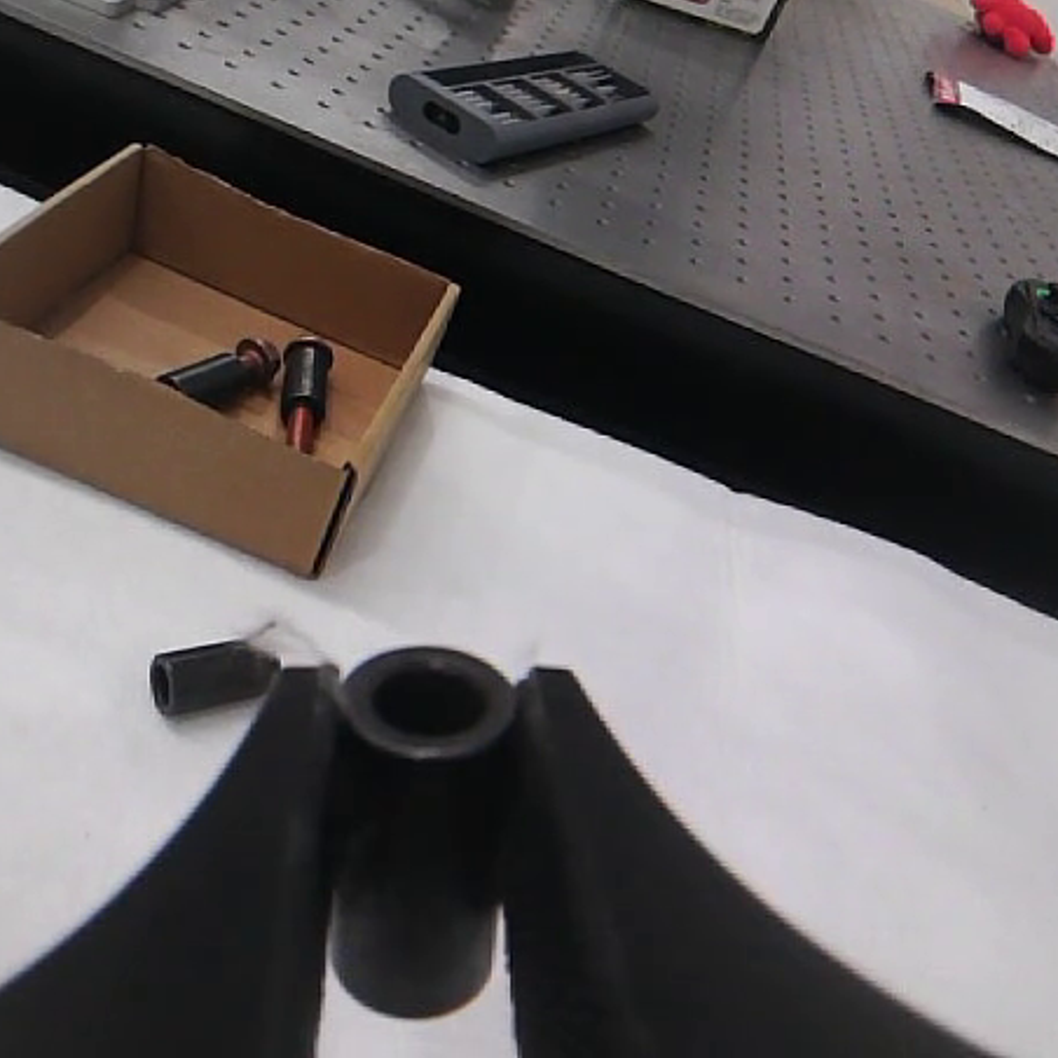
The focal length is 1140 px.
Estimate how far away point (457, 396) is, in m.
0.516
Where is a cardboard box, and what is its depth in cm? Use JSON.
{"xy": [118, 429], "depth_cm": 37.7}
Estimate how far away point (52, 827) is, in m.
0.294
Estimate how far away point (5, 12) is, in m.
0.545
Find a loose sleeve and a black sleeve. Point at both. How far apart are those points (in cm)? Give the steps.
Loose sleeve: pixel (207, 682), depth ≈ 32.9 cm
Black sleeve: pixel (413, 862), depth ≈ 10.6 cm
Difference in the image plane ≈ 6.8 cm
Depth difference = 32.9 - 10.6 = 22.3 cm
Straight-line distance = sqrt(difference in the image plane^2 + depth difference^2) = sqrt(6.8^2 + 22.3^2) = 23.3 cm
